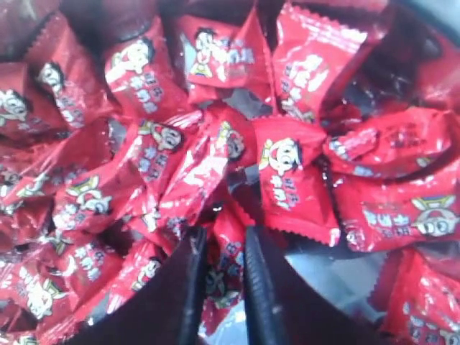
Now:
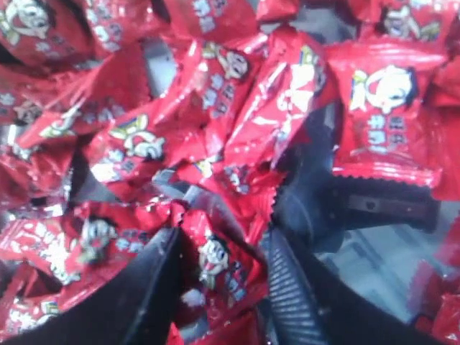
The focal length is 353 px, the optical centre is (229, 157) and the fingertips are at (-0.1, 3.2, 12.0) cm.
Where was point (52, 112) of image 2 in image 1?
[29, 176]
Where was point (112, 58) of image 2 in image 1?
[76, 134]
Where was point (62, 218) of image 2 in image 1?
[38, 261]
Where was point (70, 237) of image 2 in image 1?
[43, 277]
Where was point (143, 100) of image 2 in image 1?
[104, 164]
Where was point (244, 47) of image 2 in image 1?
[182, 123]
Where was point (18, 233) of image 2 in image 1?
[7, 276]
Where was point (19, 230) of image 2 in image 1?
[8, 273]
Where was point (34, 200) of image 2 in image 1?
[17, 247]
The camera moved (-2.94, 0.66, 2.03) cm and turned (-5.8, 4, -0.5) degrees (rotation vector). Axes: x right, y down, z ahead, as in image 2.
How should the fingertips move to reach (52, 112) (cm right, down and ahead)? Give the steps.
Same point in image 1: (29, 176)
Lens distortion: small
Corrected for the turn = (29, 176) rotated by (5.8, -4, 0.5) degrees = (-5, 138)
Shift in x = -5 − 52 = -57 px
Pixels from centre = -5 − 229 = -234 px
Depth = (focal length × move right − pixels from centre × move ahead) ÷ shift = (353 × (-2.94) − (-234) × 2.03) ÷ (-57) = (-1037.82 − (-475.02)) ÷ (-57) = -562.8 ÷ (-57) = 9.9 cm
Right of the camera = (x − centre x) × depth ÷ focal length = (52 − 229) × 9.9 ÷ 353 = -5.0 cm
Down from the camera = (y − centre y) × depth ÷ focal length = (112 − 157) × 9.9 ÷ 353 = -1.3 cm
From the fingertips = (right, down, depth) − fingertips = (-5.0, -1.3, 9.9) − (-0.1, 3.2, 12.0) = (-4.9, -4.5, -2.1) cm
Between the fingers? no
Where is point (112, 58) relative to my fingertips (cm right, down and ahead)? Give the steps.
Same point in image 1: (76, 134)
Lens distortion: small
Corrected for the turn = (76, 134) rotated by (5.8, -4, 0.5) degrees = (44, 95)
Shift in x = 44 − 112 = -68 px
Pixels from centre = 44 − 229 = -185 px
Depth = (focal length × move right − pixels from centre × move ahead) ÷ shift = (353 × (-2.94) − (-185) × 2.03) ÷ (-68) = (-1037.82 − (-375.55)) ÷ (-68) = -662.27 ÷ (-68) = 9.7 cm
Right of the camera = (x − centre x) × depth ÷ focal length = (112 − 229) × 9.7 ÷ 353 = -3.2 cm
Down from the camera = (y − centre y) × depth ÷ focal length = (58 − 157) × 9.7 ÷ 353 = -2.7 cm
From the fingertips = (right, down, depth) − fingertips = (-3.2, -2.7, 9.7) − (-0.1, 3.2, 12.0) = (-3.1, -5.9, -2.3) cm
Between the fingers? no
